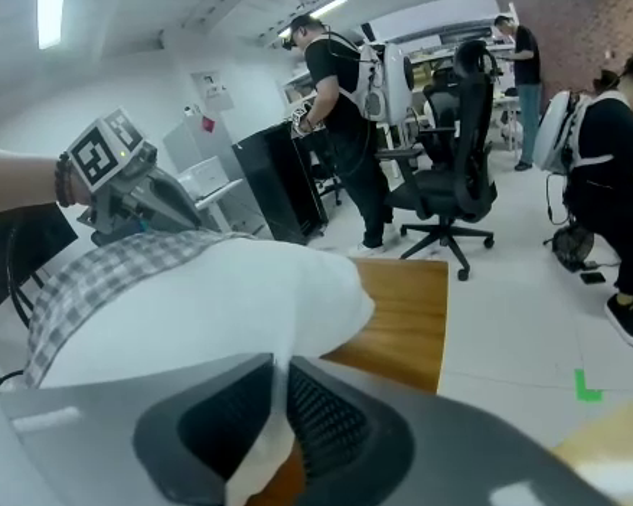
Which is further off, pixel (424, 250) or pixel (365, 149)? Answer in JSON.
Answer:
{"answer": "pixel (424, 250)"}
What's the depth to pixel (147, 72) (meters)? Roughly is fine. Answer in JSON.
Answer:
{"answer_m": 1.5}
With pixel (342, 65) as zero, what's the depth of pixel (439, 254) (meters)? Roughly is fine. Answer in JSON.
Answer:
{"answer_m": 0.4}
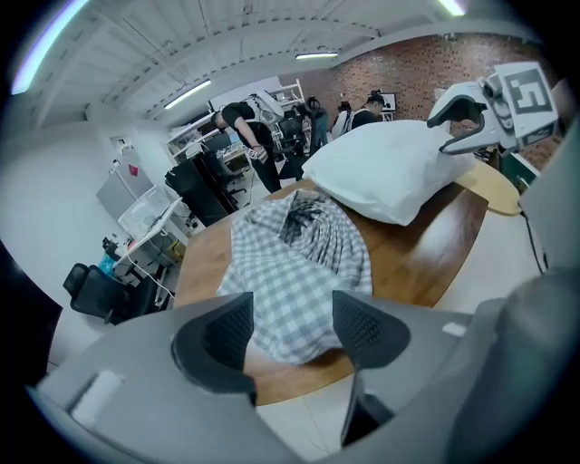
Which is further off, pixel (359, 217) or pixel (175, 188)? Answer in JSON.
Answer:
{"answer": "pixel (175, 188)"}
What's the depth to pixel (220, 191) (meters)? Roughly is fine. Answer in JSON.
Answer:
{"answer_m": 1.6}
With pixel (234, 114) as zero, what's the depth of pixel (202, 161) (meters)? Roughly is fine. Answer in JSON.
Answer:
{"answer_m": 0.4}
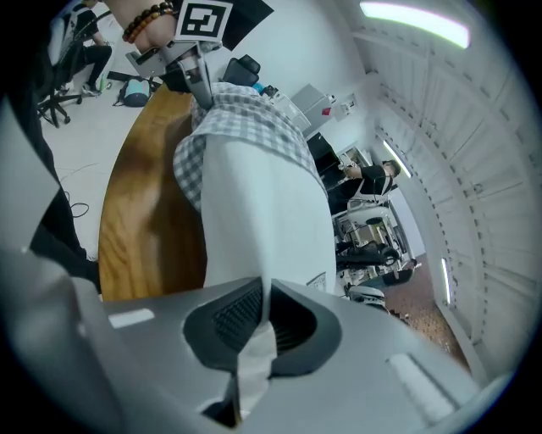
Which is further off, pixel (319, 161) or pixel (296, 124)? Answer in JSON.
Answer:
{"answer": "pixel (319, 161)"}
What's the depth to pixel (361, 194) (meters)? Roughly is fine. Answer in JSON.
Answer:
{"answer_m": 1.1}
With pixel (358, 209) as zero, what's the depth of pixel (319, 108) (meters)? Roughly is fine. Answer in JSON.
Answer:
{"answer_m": 0.5}
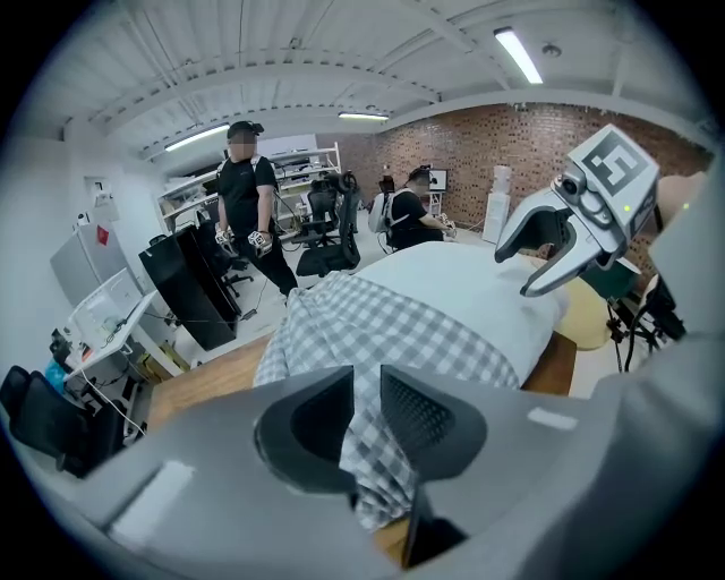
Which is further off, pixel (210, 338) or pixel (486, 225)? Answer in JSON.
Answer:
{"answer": "pixel (486, 225)"}
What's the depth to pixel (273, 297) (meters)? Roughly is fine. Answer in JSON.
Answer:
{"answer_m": 1.7}
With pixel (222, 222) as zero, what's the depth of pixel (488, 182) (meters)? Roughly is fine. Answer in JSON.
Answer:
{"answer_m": 1.3}
